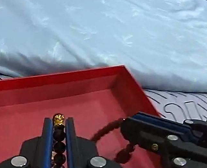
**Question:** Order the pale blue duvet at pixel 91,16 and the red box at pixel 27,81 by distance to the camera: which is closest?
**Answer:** The red box.

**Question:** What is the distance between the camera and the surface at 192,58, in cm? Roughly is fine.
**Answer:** 40 centimetres.

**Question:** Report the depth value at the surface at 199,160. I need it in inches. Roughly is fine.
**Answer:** 4 inches.

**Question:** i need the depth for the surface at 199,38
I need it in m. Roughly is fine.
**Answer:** 0.50 metres.

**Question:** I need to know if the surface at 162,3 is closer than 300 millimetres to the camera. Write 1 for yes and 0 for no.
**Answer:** 0

